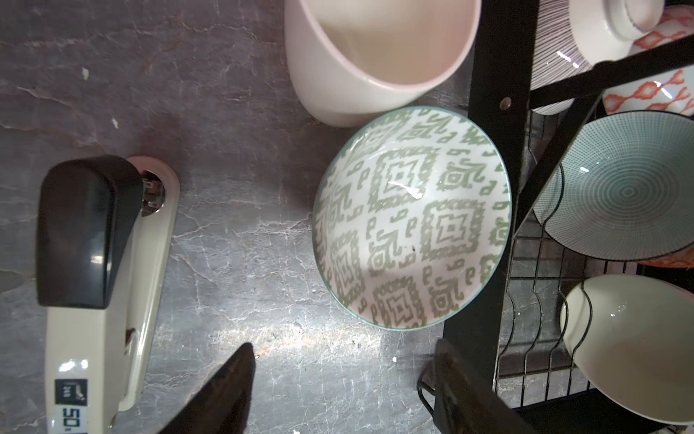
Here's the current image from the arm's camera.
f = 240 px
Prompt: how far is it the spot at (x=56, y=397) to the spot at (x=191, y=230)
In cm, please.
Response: 9.7

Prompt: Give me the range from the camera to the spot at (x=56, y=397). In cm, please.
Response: 12.2

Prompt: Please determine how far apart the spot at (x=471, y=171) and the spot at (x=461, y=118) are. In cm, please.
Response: 3.8

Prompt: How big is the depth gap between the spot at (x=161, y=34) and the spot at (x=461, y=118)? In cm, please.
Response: 2.9

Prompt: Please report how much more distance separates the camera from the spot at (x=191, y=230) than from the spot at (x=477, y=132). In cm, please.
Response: 3.7

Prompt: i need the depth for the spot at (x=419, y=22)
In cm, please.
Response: 13.1

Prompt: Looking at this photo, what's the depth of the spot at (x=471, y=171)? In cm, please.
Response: 15.3

